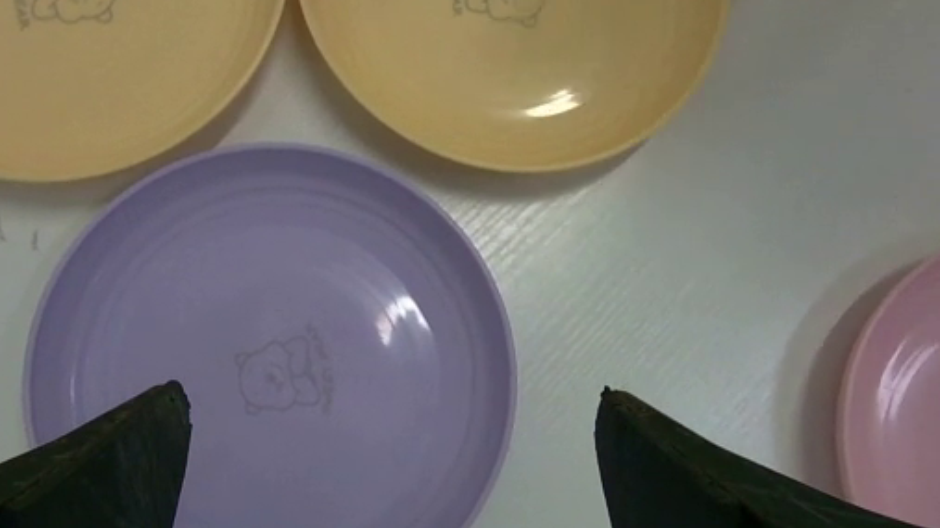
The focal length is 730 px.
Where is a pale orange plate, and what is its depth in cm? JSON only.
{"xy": [523, 21], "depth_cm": 34.4}
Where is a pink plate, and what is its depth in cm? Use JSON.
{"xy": [927, 408], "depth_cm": 34.7}
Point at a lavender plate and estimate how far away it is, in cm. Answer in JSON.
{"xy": [321, 308], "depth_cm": 32.2}
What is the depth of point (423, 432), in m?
0.322
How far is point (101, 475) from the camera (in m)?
0.106
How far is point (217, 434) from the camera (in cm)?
31.3
